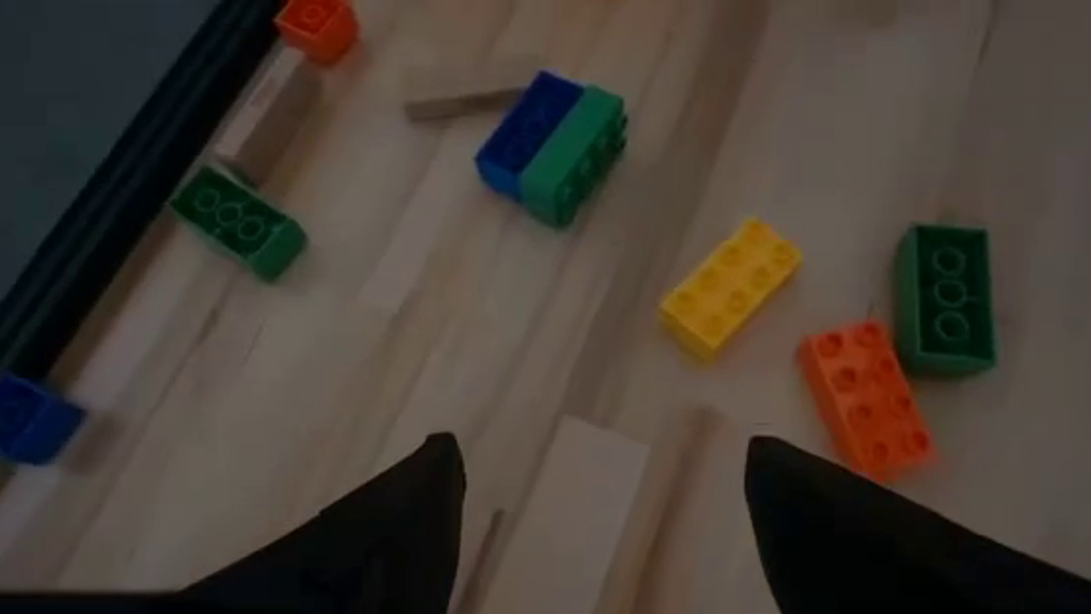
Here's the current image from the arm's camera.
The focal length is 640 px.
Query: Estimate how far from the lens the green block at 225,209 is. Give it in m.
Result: 0.318 m.
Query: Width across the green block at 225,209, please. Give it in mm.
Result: 31 mm.
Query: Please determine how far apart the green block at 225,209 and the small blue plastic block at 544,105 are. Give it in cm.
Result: 16.9 cm.
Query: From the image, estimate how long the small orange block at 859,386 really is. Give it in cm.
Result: 6.2 cm.
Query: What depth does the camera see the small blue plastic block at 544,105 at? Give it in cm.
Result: 32.3 cm.
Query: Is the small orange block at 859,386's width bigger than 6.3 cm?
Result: No.
